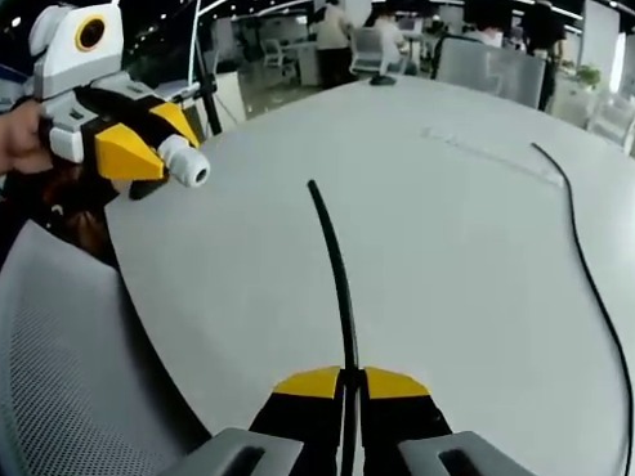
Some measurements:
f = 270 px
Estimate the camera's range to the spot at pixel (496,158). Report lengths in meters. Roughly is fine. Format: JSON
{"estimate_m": 0.42}

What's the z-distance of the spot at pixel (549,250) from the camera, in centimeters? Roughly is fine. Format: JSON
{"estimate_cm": 25}

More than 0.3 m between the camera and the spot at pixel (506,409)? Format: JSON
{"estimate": false}

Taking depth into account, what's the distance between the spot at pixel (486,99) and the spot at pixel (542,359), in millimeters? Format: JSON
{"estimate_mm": 907}

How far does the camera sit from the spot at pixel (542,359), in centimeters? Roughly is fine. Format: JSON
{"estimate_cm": 16}

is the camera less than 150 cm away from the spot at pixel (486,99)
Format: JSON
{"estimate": true}

